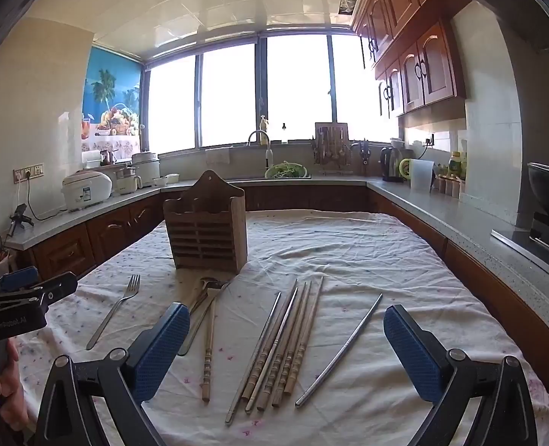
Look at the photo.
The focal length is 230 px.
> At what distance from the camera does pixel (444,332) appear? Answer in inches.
Maybe 8.4 in.
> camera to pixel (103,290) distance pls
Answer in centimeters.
Somewhere near 34.9 cm.
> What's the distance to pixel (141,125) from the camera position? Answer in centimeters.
Estimated at 211.8 cm.
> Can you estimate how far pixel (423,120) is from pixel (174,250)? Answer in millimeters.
It comes to 1705 mm.
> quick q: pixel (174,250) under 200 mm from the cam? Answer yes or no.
no
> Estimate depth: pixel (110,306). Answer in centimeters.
Somewhere near 30.2 cm.
